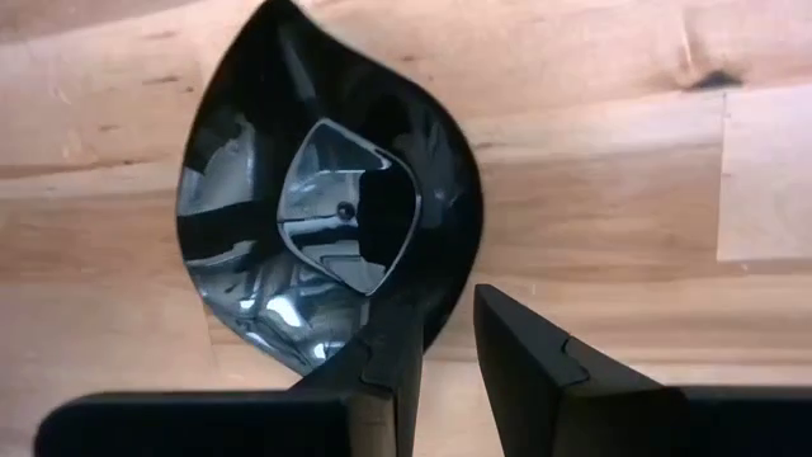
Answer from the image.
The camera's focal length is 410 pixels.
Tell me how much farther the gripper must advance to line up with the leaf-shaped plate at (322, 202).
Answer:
24 mm
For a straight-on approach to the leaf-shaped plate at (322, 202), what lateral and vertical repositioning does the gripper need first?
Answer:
Left 37 mm, up 20 mm
